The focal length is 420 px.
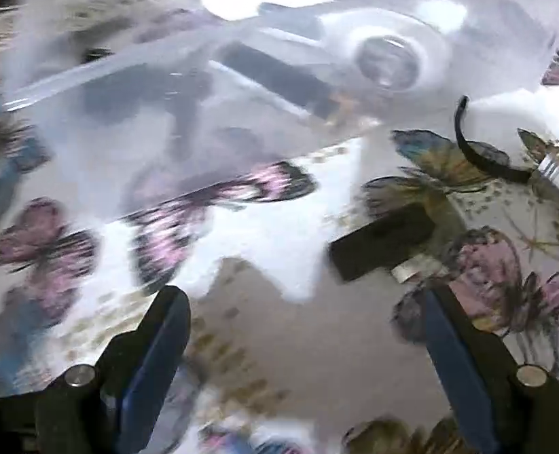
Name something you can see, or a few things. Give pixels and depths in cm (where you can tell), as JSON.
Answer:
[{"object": "small black bar", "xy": [385, 239], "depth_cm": 15.4}, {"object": "clear plastic bin", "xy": [49, 87]}]

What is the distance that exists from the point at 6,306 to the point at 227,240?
9.6 centimetres

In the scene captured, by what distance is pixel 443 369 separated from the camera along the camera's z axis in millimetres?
93

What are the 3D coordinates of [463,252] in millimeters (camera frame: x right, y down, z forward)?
(72, 11, 153)

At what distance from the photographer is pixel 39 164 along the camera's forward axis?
6.82 inches

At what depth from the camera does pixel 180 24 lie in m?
0.236

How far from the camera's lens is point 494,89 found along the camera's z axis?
0.195 meters

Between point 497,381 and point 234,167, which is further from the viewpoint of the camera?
point 234,167

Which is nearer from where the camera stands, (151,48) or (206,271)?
(151,48)

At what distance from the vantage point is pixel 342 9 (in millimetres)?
118

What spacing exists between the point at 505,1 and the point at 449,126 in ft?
0.222

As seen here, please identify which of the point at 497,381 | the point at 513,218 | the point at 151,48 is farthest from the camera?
the point at 513,218

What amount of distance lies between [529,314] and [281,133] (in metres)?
0.121

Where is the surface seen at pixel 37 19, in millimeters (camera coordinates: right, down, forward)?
(-102, -81, 135)

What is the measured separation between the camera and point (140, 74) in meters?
0.110

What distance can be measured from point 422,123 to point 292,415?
143 mm

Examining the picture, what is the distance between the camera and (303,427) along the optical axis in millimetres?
122

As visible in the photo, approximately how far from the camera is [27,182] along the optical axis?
0.552 feet
